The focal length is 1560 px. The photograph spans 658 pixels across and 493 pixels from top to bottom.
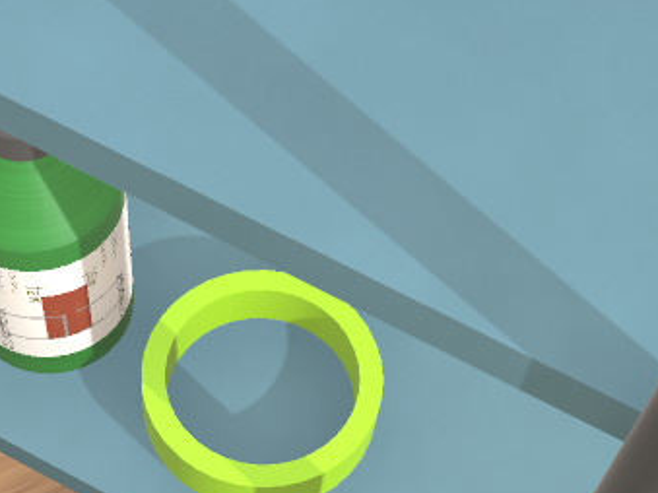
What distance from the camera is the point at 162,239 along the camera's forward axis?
662 millimetres

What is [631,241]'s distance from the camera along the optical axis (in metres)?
0.384

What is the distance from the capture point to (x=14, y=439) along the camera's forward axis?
0.610 meters

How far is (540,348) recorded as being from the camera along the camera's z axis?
1.204 ft

